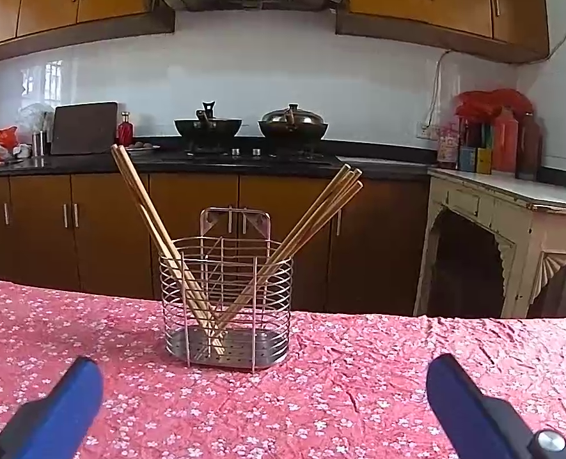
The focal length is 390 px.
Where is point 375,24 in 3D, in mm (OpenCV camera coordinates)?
(457, -1002, 1695)

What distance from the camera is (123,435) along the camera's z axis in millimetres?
295

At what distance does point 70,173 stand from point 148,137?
611mm

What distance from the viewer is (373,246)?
1.602 m

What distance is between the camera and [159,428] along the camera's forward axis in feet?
1.027

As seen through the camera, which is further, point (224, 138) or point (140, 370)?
point (224, 138)

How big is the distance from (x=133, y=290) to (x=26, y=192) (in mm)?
701

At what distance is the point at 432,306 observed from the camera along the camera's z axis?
144.0cm

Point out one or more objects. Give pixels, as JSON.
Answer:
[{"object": "holder", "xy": [223, 302]}]

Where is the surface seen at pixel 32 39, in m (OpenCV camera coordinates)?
(-1.345, -1.068, 1.649)

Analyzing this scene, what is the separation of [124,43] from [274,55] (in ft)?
2.827

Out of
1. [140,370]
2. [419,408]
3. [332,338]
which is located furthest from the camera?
[332,338]

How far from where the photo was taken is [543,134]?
1730mm

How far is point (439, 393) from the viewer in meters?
0.099

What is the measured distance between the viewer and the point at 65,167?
1.539 meters

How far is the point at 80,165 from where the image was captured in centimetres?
159.2

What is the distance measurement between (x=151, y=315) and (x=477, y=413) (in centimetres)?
51.8

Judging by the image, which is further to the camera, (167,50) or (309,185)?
(167,50)
